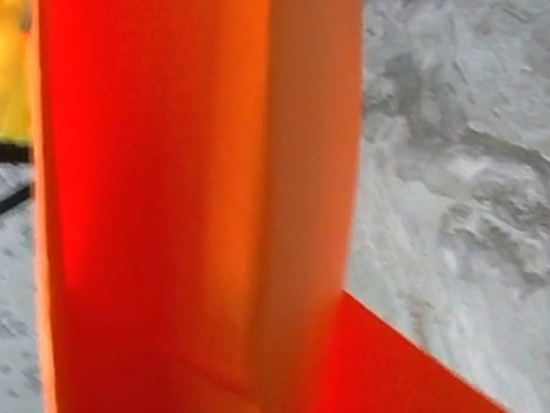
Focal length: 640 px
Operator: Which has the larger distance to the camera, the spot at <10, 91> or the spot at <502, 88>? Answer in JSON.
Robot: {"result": "spot at <502, 88>"}
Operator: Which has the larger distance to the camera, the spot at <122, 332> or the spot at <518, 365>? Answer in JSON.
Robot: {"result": "spot at <518, 365>"}
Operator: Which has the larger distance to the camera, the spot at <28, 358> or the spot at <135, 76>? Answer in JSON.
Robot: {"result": "spot at <28, 358>"}
